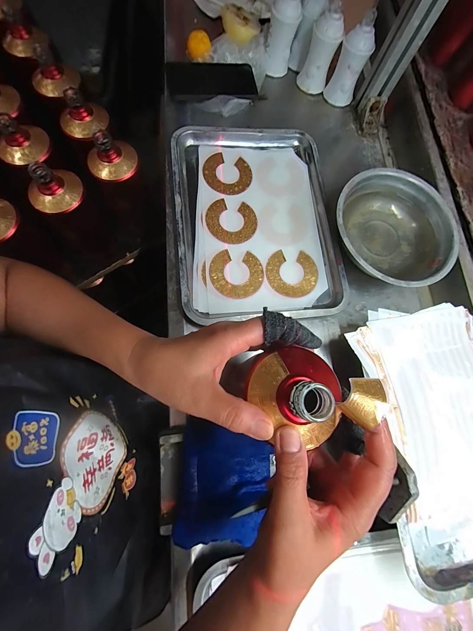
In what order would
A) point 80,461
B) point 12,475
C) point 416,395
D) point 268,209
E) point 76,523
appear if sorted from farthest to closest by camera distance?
point 268,209
point 416,395
point 80,461
point 76,523
point 12,475

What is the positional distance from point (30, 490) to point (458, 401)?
0.465 m

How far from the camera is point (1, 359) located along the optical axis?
183mm

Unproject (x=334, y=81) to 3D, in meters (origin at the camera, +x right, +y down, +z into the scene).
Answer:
(0.192, -0.458, 0.491)

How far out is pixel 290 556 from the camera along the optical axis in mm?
155

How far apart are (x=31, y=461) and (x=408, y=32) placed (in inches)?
28.10

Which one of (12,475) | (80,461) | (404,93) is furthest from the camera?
(404,93)

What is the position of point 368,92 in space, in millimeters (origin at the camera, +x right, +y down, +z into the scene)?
(250, -423, 475)

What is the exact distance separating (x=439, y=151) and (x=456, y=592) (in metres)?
0.654

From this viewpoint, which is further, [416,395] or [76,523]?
[416,395]

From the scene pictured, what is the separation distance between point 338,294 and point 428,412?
0.198 metres

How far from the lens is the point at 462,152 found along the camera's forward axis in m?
0.485

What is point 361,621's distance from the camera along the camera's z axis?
301 mm

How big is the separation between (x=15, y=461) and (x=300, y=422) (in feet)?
0.620

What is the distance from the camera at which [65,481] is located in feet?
0.630

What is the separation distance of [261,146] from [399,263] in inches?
12.63

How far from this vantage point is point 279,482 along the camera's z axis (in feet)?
0.543

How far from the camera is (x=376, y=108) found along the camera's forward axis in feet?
1.600

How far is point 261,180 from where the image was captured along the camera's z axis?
443 millimetres

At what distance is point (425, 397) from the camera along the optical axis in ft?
1.101

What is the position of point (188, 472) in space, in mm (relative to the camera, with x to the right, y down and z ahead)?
(-57, 188, 299)

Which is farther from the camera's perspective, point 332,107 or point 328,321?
point 332,107

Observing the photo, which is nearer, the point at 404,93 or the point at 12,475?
the point at 12,475
